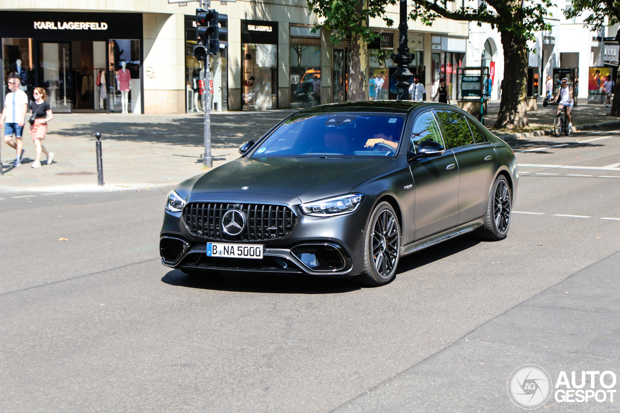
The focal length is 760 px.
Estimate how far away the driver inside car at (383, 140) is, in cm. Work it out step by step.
Edge pixels: (366, 141), (398, 144)
Real span ≈ 29.8 cm
Span in pixels = √((398 − 366)² + (144 − 141)²) = 32 px
Depth = focal length × real span / span in pixels = 760 × 29.8 / 32 = 707.8 cm
